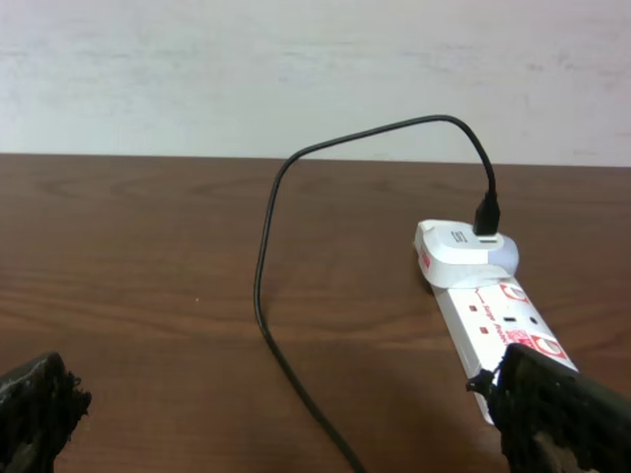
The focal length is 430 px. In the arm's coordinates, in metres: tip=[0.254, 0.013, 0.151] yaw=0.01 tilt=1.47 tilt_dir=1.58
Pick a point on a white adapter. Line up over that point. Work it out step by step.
White adapter: at (467, 263)
Where the gripper would land: below the image
Gap right in the image: about 0.140 m
Gap up in the image: about 0.200 m
Image right, in the arm's axes = (cos(yaw), sin(yaw)) = (cos(0.01), sin(0.01)) = (1.000, 0.010)
Image up, in the arm's axes = (-sin(yaw), cos(yaw)) = (-0.010, 1.000)
Move = gap right * image right + gap up * image up = 0.140 * (1.000, 0.010) + 0.200 * (-0.010, 1.000) = (0.138, 0.201) m
Target = tip + move = (0.254, 0.013) + (0.138, 0.201) = (0.392, 0.214) m
Distance to move = sqrt(0.138^2 + 0.201^2) = 0.244 m
Already lined up (within 0.02 m)? 0.244 >= 0.02, so no
